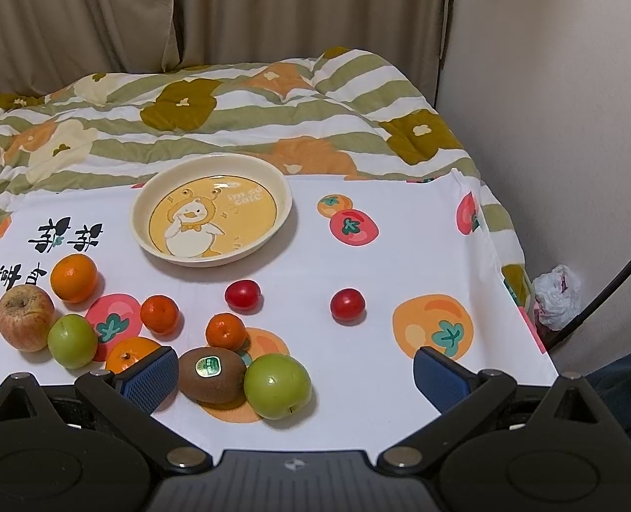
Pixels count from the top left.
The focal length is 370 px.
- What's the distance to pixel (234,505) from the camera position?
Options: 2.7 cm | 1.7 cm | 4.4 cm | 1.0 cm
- 4.4 cm
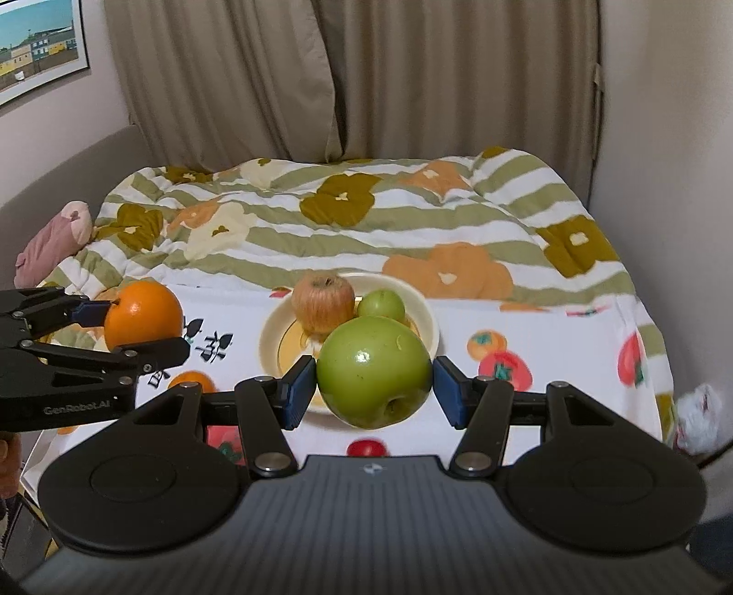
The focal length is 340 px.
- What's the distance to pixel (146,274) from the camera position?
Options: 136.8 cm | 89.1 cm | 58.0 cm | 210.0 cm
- 89.1 cm
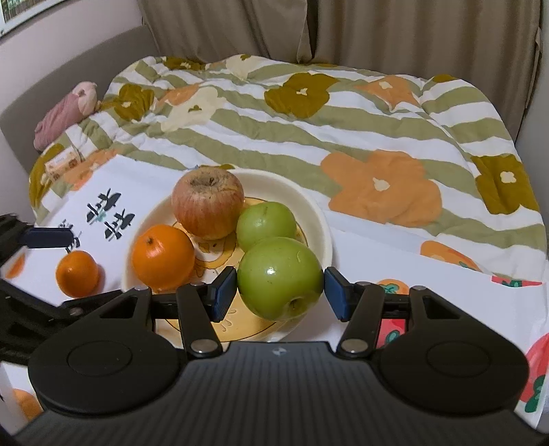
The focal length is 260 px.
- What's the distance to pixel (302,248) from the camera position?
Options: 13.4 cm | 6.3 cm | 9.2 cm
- 13.4 cm
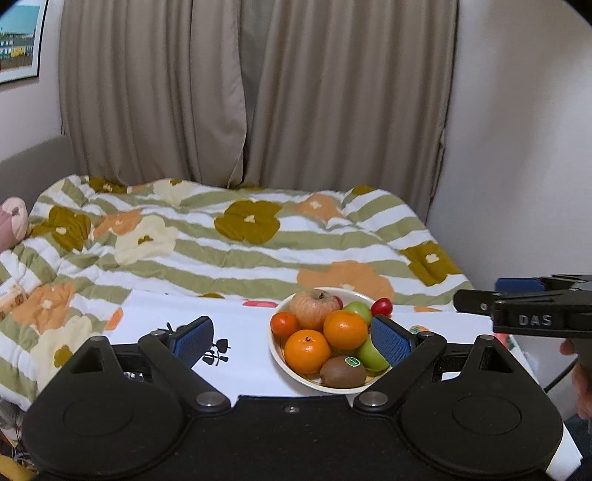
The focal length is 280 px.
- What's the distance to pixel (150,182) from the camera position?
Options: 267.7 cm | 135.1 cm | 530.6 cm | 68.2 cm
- 135.1 cm
